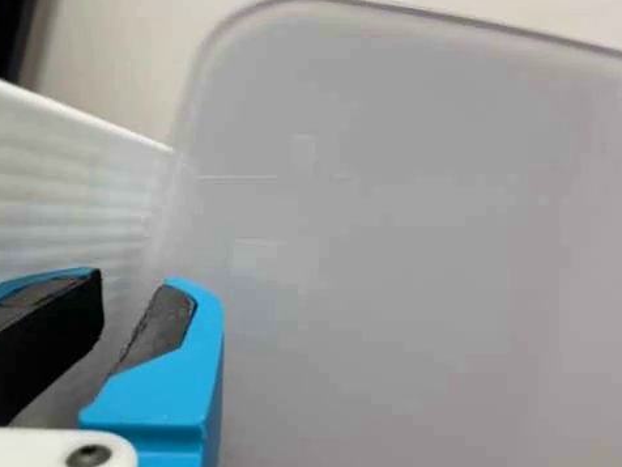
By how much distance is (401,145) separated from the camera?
0.21 metres

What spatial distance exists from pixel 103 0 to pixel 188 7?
0.326 feet

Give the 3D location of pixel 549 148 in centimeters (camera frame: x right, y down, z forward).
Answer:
(8.2, -2.9, 20.5)

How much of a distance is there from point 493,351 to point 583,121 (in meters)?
0.08

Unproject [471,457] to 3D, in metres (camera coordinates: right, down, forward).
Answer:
(0.056, 0.079, 0.208)

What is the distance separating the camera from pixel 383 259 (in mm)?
213

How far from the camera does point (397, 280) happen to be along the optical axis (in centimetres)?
21.2

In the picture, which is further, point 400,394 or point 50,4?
point 50,4

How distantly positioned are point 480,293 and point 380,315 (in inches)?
1.40

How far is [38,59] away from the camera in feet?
2.20

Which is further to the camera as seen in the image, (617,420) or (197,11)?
(197,11)

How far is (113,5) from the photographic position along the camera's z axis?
2.152 ft

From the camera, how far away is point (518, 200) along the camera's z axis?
0.678 feet

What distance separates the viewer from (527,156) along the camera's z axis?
206 millimetres

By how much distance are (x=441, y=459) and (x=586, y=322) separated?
69 mm

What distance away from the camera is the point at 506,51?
20.6 centimetres
